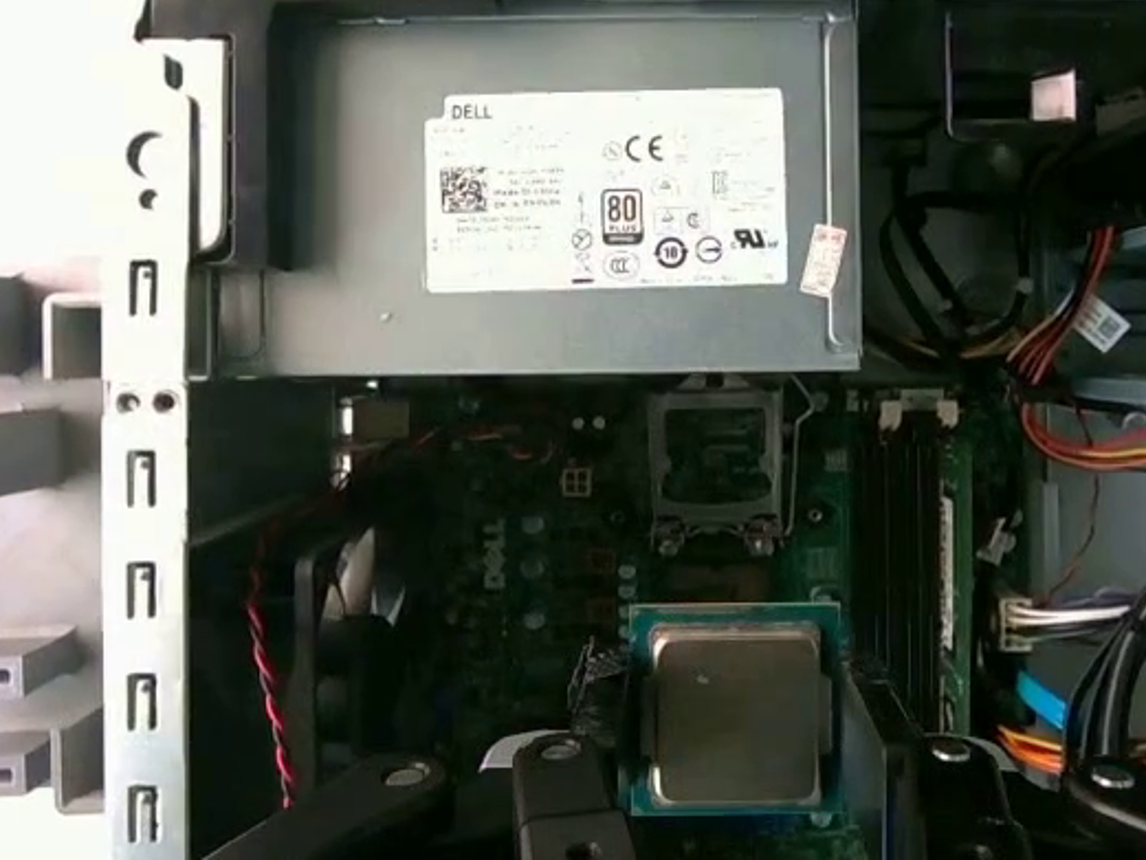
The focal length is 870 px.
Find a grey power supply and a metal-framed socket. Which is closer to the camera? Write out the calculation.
Grey power supply: at (559, 190), depth ~ 18.8 cm
Metal-framed socket: at (711, 460), depth ~ 32.9 cm
Comparison: 18.8 < 32.9
Answer: grey power supply
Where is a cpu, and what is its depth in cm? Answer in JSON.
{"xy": [737, 707], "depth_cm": 15.0}
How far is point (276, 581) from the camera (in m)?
0.19
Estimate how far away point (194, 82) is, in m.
0.17
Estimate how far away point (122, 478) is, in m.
0.17
